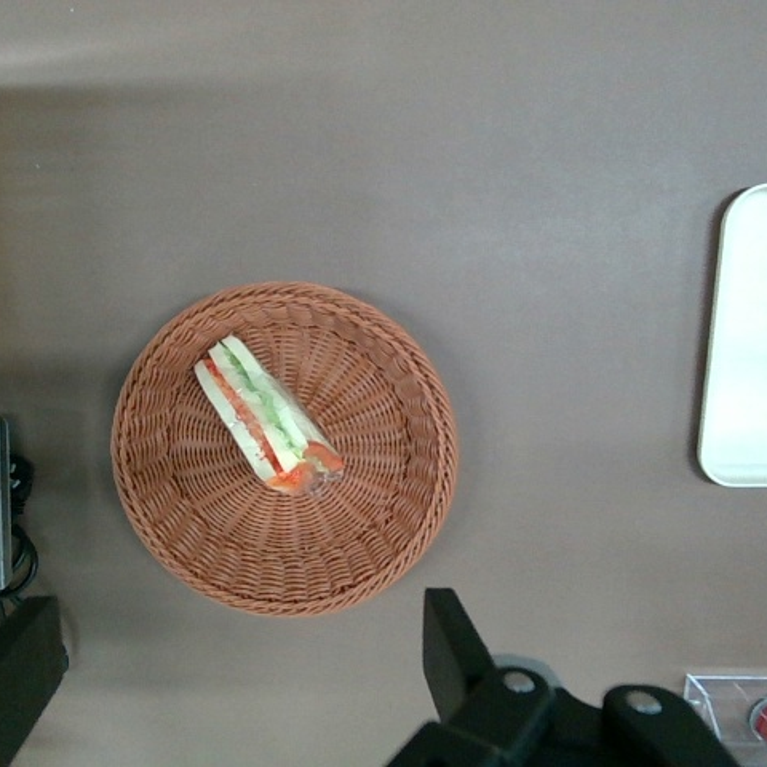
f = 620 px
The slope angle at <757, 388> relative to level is 1 degree.
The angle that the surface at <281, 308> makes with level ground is 59 degrees.
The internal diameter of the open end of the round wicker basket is 0.274 m.
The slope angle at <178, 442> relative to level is 3 degrees.
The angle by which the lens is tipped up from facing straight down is 10 degrees.
